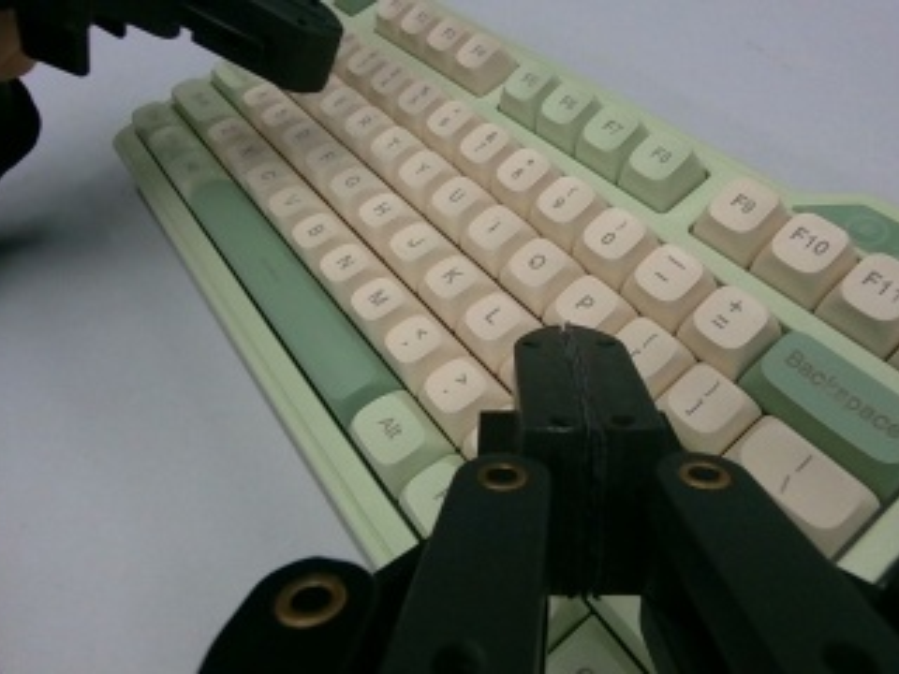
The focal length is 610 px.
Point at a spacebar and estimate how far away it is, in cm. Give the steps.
Location: (346, 372)
Opposite edges: (265, 314), (312, 279)
Apparent size = sqrt((312 - 265)^2 + (314 - 279)^2) = 59 px
Real size ≈ 1.6 cm
Depth = focal length * real size / apparent size = 610 * 1.6 / 59 = 16.5 cm
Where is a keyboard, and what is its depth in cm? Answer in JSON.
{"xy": [448, 203], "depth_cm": 17.9}
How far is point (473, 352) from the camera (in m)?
0.155
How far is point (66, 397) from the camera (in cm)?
20.4
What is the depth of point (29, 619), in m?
0.160
